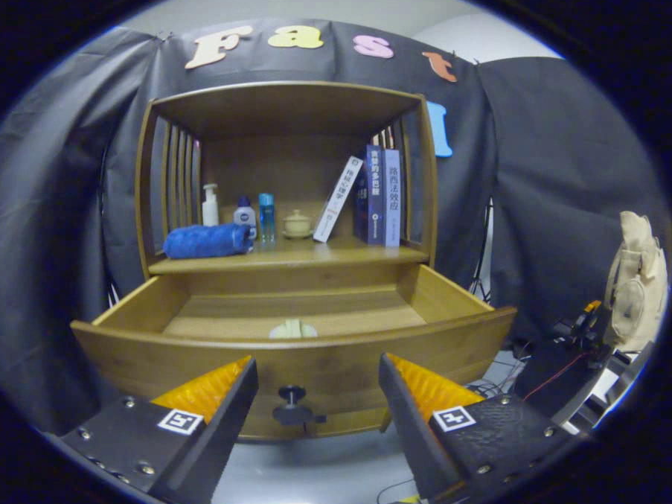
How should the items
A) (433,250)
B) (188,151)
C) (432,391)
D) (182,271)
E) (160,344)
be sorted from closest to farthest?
1. (432,391)
2. (160,344)
3. (182,271)
4. (433,250)
5. (188,151)

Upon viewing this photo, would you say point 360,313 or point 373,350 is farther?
point 360,313

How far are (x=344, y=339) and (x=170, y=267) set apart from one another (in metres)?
0.362

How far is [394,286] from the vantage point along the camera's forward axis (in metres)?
0.565

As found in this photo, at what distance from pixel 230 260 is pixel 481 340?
42.2cm

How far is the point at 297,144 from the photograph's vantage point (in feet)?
2.222

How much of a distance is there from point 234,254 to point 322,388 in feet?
1.167

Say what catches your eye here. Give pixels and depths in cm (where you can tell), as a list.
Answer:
- drawer (293, 340)
- counter (286, 260): 42.8 cm

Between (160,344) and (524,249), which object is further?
(524,249)

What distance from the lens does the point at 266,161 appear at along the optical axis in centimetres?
67.0

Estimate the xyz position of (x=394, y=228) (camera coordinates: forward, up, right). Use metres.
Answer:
(0.540, 0.061, 0.133)

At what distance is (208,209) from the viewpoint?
585 mm

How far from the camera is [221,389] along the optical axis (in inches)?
3.54

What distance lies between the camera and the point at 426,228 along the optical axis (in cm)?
45.5

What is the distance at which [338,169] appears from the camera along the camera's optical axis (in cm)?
72.1

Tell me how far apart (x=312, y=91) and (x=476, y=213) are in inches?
34.76

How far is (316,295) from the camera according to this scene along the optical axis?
0.536 meters

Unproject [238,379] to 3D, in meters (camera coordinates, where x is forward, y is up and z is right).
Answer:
(0.102, -0.075, -0.050)
